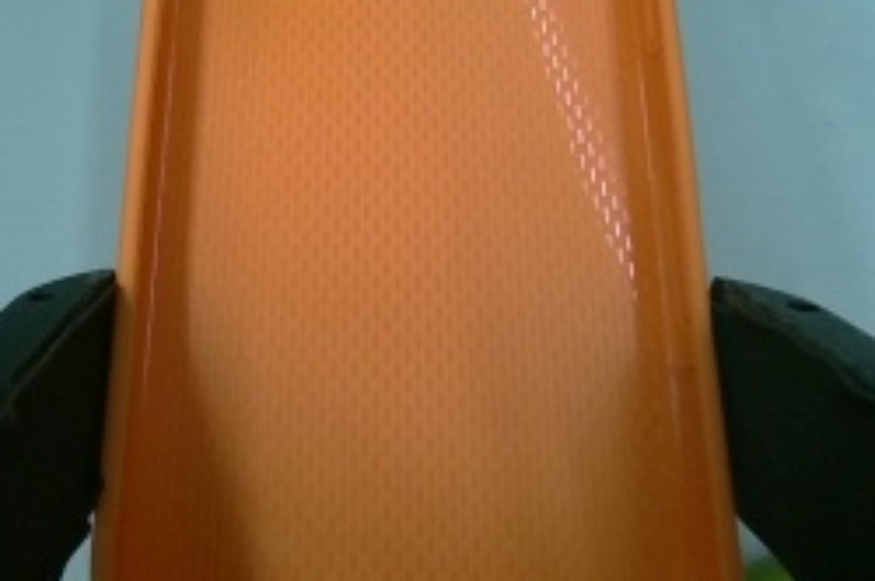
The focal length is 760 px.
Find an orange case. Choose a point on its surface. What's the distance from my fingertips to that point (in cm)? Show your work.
Where the fingertips would meet: at (391, 303), depth ~ 11.2 cm
Orange case: at (414, 274), depth ~ 9.4 cm
Ahead = object depth - fingertip depth = 9.4 - 11.2 = -1.8 cm
Right of the fingertips ~ 0.1 cm
Down from the fingertips ~ -0.5 cm
Straight-line distance = sqrt(ahead**2 + right**2 + down**2) = sqrt((-1.8)**2 + 0.1**2 + (-0.5)**2) = 1.9 cm
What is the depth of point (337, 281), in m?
0.094
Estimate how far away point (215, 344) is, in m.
0.092
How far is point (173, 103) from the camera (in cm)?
10.0
